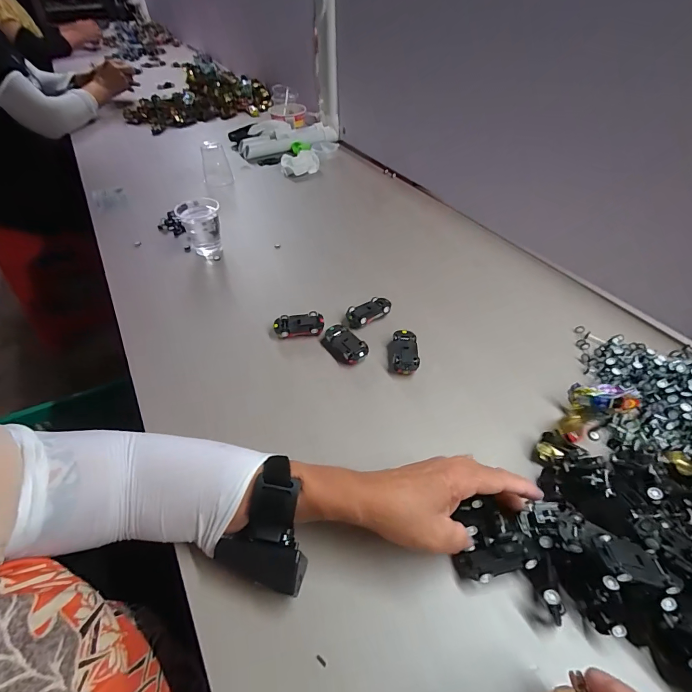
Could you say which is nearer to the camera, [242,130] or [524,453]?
[524,453]

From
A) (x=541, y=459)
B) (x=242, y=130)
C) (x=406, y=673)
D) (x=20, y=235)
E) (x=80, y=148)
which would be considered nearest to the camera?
(x=406, y=673)

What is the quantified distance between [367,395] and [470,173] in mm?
799

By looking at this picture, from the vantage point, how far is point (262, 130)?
2.887 feet

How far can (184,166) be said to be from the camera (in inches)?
35.50

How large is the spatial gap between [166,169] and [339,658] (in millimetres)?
1021

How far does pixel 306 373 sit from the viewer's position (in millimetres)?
474

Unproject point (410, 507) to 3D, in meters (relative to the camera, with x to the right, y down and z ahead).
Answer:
(0.048, 0.121, 0.283)

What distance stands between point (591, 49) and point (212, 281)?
2.712ft

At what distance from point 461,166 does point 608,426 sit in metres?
0.800

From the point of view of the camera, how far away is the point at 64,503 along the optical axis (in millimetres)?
251

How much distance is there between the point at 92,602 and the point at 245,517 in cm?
10.7

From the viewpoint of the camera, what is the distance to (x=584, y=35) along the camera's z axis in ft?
2.299

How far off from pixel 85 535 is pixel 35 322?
153.1cm

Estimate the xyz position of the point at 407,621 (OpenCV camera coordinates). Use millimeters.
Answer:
(49, 217, 297)

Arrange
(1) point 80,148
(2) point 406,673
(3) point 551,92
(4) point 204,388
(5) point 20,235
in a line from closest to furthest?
(2) point 406,673
(4) point 204,388
(3) point 551,92
(1) point 80,148
(5) point 20,235

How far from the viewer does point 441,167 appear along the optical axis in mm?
993

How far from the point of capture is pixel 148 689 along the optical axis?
29.1 cm

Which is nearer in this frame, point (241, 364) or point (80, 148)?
point (241, 364)

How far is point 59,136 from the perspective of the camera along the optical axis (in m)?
0.996

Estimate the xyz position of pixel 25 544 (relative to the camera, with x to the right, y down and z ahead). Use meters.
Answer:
(-0.201, 0.124, 0.236)

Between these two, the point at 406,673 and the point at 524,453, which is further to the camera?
the point at 524,453

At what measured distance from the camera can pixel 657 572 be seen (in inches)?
10.72
